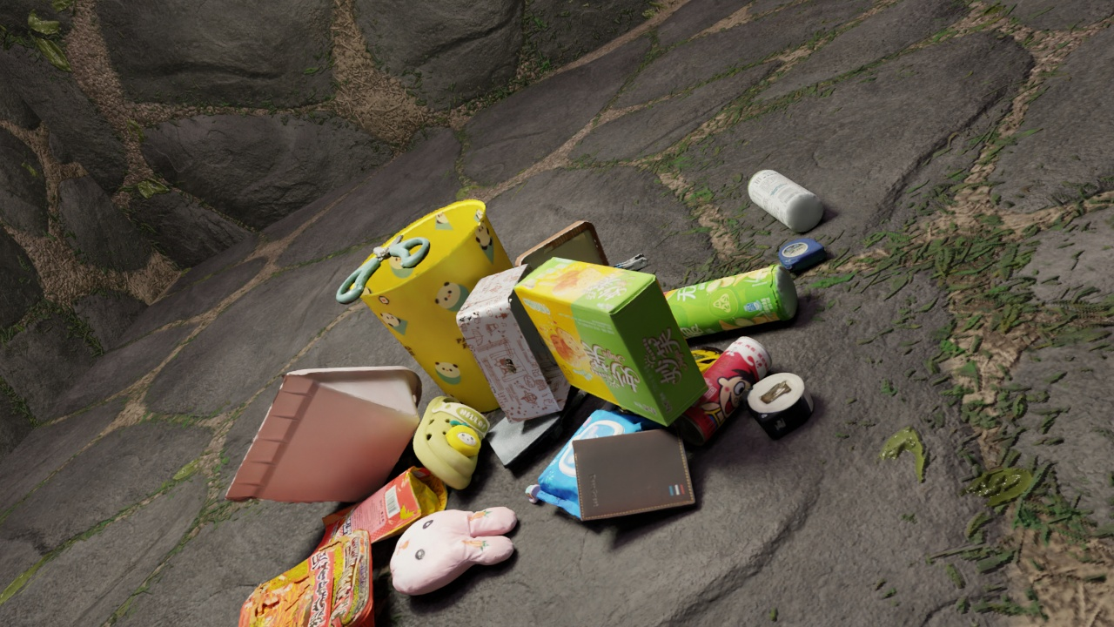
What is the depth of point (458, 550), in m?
0.92
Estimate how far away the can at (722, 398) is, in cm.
91.6
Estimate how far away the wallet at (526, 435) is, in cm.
107.7
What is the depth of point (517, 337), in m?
1.03
